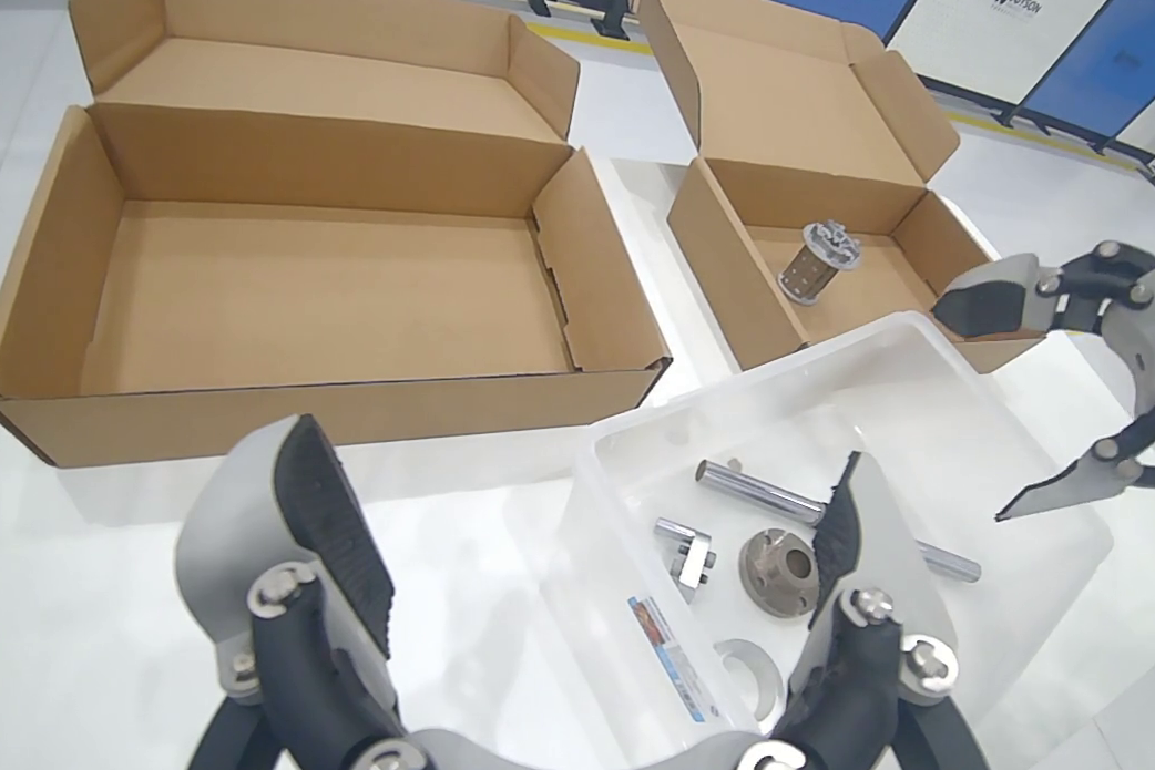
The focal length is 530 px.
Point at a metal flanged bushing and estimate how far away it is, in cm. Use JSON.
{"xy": [778, 562], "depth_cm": 31.8}
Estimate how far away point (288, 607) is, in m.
0.08
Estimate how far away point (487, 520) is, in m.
0.31
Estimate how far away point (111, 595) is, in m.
0.24
